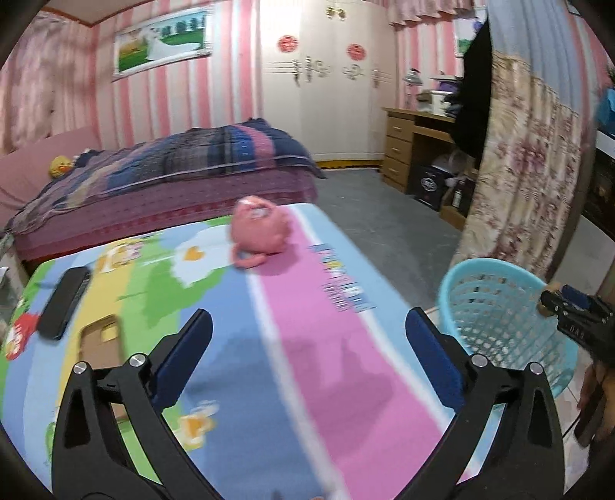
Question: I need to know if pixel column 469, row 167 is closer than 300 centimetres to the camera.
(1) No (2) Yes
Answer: 2

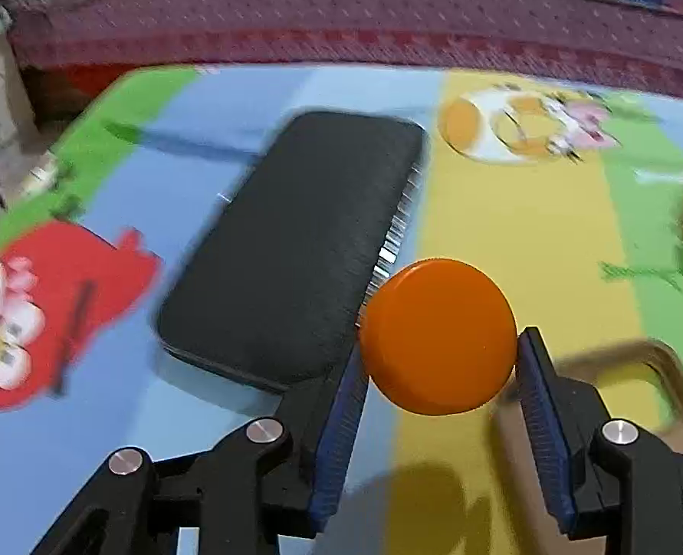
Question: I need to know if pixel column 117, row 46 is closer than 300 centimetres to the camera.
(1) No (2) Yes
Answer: 2

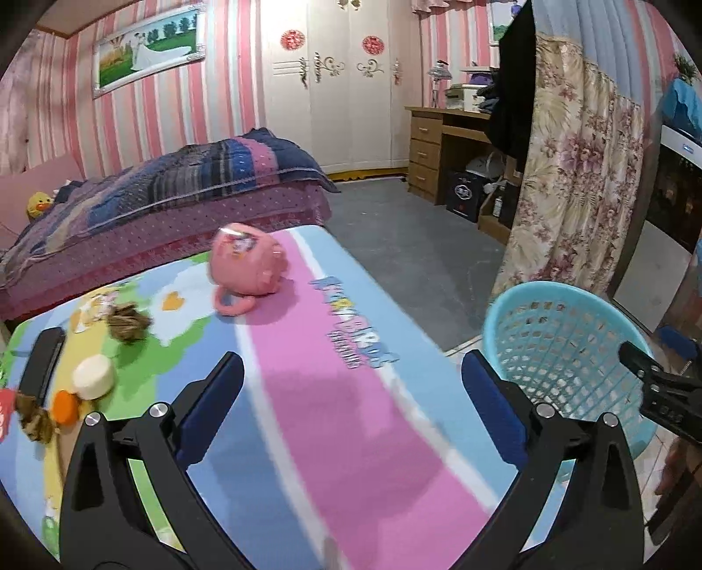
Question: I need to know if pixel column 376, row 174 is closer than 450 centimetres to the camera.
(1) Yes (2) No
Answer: 1

